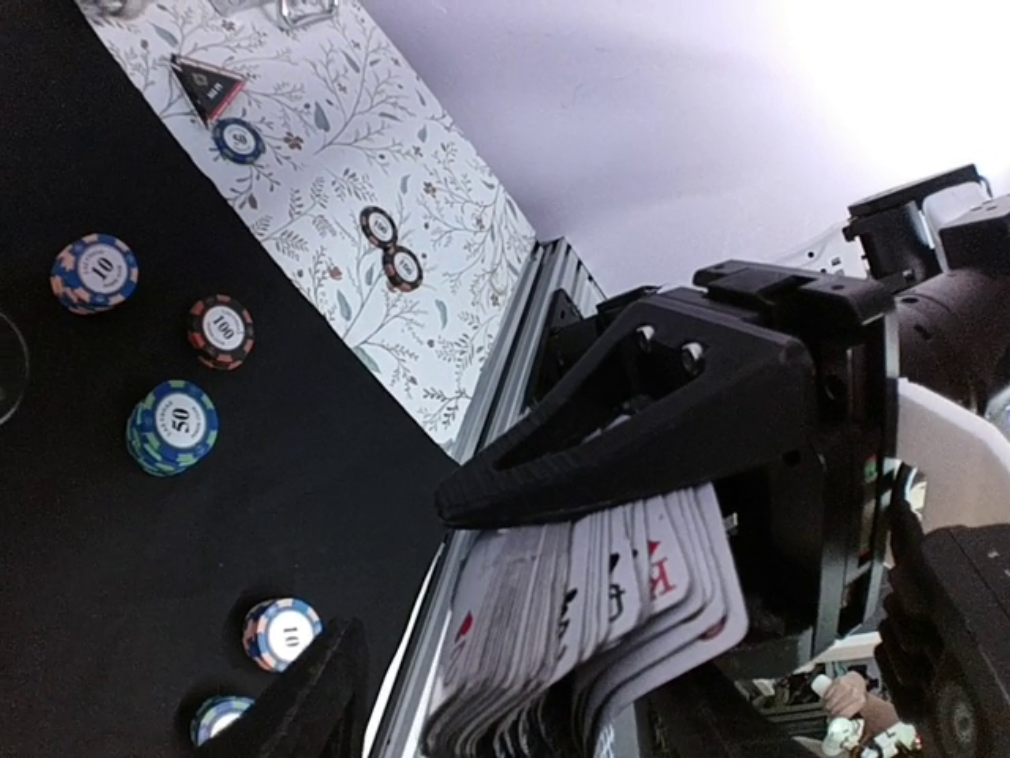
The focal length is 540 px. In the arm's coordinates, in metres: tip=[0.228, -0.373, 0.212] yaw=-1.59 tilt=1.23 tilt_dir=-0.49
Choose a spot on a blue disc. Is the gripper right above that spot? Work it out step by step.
Blue disc: at (237, 141)
Going straight down, the gripper lands at: (501, 643)
Gap right in the image ≈ -0.047 m
Gap up in the image ≈ 0.303 m
Image right, in the arm's axes = (cos(yaw), sin(yaw)) = (cos(-1.59), sin(-1.59)) = (-0.019, -1.000)
Image up, in the arm's axes = (-sin(yaw), cos(yaw)) = (1.000, -0.019)
Move = gap right * image right + gap up * image up = -0.047 * (-0.019, -1.000) + 0.303 * (1.000, -0.019) = (0.304, 0.041) m
Goal = tip + move = (0.228, -0.373) + (0.304, 0.041) = (0.532, -0.332) m
Distance to move = sqrt(0.304^2 + 0.041^2) = 0.307 m
Lined up (within 0.02 m)? 0.307 >= 0.02, so no
